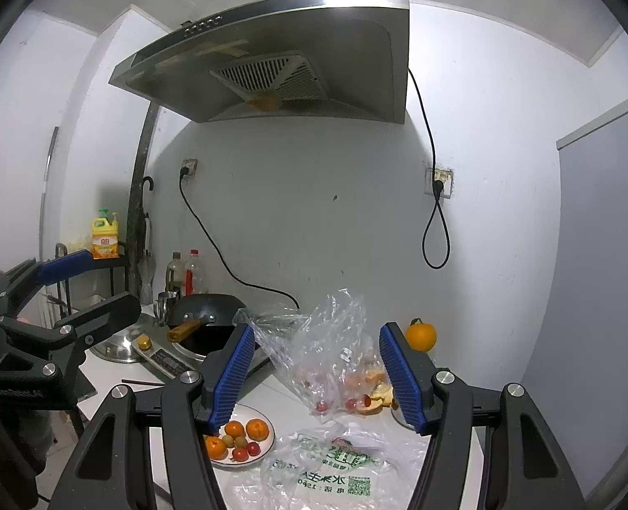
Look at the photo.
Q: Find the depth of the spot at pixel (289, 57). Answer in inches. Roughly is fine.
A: Roughly 21 in.
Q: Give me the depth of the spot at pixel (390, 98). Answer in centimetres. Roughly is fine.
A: It's 60 cm away.
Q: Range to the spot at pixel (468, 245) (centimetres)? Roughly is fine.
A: 71 cm or so.
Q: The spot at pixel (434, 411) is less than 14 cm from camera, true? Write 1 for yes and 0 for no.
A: 1
